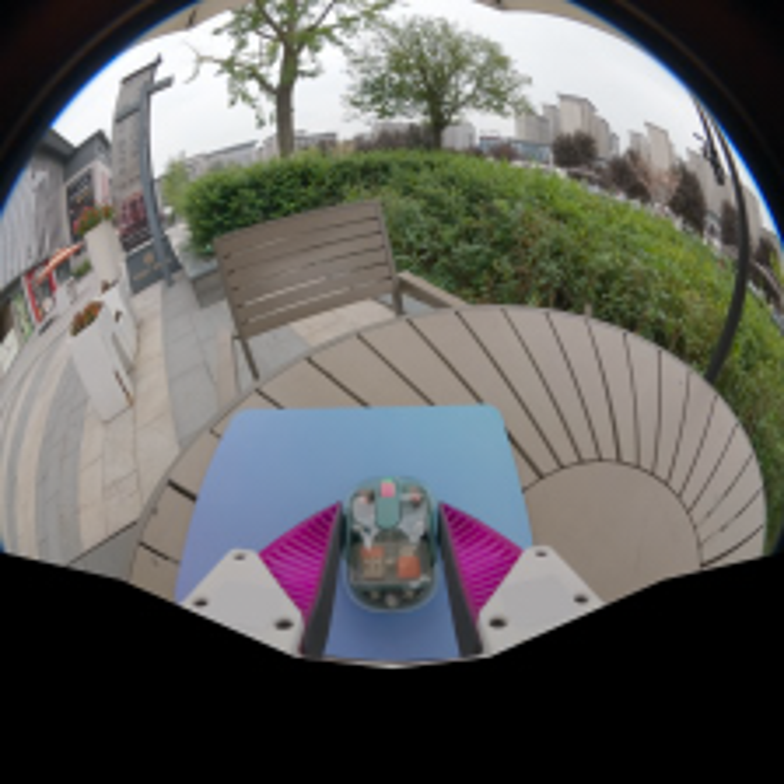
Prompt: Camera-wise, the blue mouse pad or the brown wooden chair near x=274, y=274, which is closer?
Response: The nearer one is the blue mouse pad.

